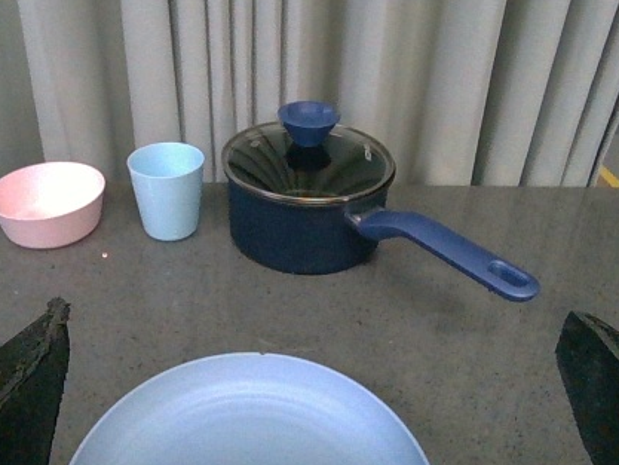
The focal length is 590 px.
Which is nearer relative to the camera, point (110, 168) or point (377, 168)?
point (377, 168)

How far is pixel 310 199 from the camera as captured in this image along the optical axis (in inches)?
20.68

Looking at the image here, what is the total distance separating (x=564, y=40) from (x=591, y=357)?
65.8 centimetres

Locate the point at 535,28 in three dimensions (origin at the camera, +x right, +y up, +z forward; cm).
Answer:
(24.1, 21.9, 64.1)

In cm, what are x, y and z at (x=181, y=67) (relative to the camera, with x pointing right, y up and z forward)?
(-14.2, 18.4, 63.9)

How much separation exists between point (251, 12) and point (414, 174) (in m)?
0.304

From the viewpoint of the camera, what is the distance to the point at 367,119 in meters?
0.703

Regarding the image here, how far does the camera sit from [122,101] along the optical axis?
680 mm

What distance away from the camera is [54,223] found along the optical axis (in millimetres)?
570

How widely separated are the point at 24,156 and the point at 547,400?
63.4cm

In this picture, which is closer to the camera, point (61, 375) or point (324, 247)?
point (61, 375)

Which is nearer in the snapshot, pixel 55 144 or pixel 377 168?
pixel 377 168

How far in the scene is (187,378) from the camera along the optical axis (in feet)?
1.380

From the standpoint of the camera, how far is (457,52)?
662 millimetres

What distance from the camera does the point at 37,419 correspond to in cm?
8.5

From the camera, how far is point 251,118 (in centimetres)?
69.0

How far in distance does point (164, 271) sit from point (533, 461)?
13.82 inches

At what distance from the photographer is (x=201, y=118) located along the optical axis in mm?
677

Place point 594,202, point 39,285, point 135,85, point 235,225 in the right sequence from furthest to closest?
point 594,202
point 135,85
point 235,225
point 39,285

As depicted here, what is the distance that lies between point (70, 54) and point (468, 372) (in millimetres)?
506

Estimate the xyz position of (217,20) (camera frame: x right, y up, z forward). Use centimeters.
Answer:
(-9.7, 22.5, 60.6)

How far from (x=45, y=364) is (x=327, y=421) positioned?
14.09 inches

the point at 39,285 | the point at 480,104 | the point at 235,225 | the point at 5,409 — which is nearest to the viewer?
the point at 5,409
